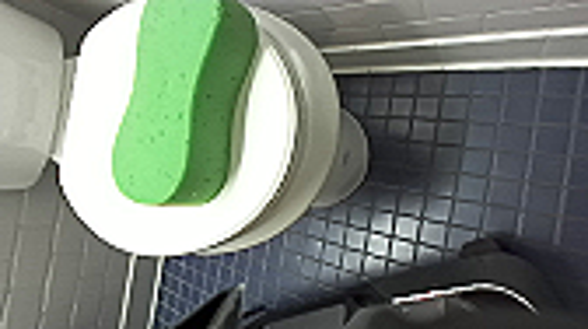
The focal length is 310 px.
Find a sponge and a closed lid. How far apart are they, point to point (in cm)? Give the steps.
Sponge: at (183, 99), depth ≈ 28.6 cm
Closed lid: at (271, 166), depth ≈ 30.2 cm
Offset across the image ≈ 10.2 cm
Depth offset = 30.2 - 28.6 = 1.6 cm
Distance = sqrt(offset across the image^2 + depth offset^2) = sqrt(10.2^2 + 1.6^2) = 10.3 cm
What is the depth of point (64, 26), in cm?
71.6
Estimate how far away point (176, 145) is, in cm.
28.5
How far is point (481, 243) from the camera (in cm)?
51.3
